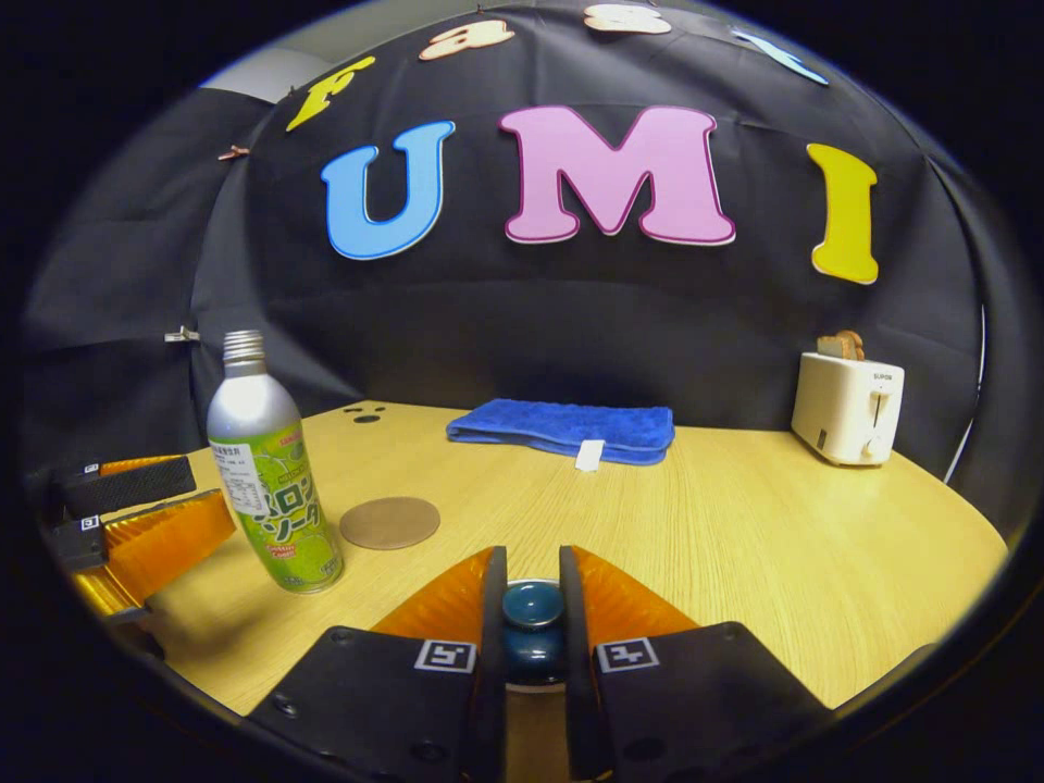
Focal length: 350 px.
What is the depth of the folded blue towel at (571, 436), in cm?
59.3
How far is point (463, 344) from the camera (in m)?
0.689
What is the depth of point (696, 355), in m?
0.577
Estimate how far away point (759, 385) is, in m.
0.562
